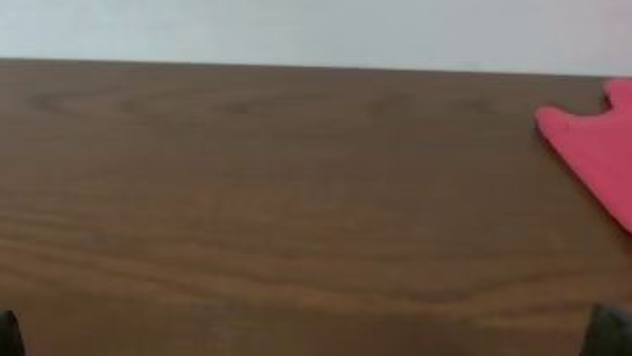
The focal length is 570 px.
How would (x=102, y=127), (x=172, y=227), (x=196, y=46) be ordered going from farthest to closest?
(x=196, y=46) > (x=102, y=127) > (x=172, y=227)

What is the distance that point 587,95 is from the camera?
0.549 metres

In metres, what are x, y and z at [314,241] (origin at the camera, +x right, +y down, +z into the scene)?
(-0.002, 0.041, 0.375)

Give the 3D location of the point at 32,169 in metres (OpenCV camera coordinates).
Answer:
(-0.226, -0.007, 0.445)

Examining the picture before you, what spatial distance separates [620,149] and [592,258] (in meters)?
0.124

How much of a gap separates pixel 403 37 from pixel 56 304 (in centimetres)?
41.1

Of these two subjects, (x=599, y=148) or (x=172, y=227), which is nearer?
(x=172, y=227)

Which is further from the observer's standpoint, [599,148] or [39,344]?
[599,148]

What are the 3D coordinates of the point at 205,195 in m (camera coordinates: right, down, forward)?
(-0.082, 0.012, 0.418)

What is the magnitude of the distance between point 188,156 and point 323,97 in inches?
6.08

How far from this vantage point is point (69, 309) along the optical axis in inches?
12.80

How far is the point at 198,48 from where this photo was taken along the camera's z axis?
609 millimetres

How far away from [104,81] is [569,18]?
475 millimetres

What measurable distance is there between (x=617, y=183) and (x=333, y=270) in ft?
0.716

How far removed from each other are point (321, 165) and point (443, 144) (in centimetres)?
10.8

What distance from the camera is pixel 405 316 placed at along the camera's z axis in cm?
32.3

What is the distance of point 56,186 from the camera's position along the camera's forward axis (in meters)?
0.426

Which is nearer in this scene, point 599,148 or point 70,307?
point 70,307

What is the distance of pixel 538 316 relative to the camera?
1.062ft

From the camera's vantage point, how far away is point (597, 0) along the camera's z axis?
54.2 centimetres

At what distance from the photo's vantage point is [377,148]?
1.548ft

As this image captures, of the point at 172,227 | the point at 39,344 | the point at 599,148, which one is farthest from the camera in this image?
the point at 599,148

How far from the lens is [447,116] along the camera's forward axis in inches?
20.27
